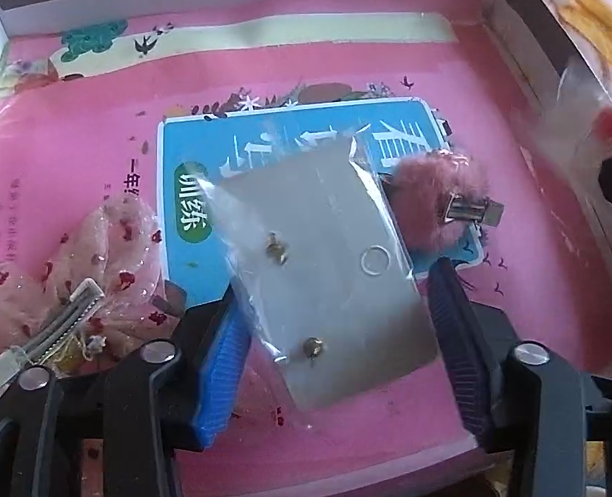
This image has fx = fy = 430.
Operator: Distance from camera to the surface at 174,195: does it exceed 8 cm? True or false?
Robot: true
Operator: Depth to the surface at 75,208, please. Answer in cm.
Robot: I'd estimate 15.2 cm.
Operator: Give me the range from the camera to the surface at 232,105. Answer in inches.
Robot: Roughly 7.1 in.
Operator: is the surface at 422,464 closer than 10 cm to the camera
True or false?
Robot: false
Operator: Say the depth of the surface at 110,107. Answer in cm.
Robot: About 17.2 cm from the camera.
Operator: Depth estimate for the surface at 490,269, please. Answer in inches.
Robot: It's about 6.5 in away.
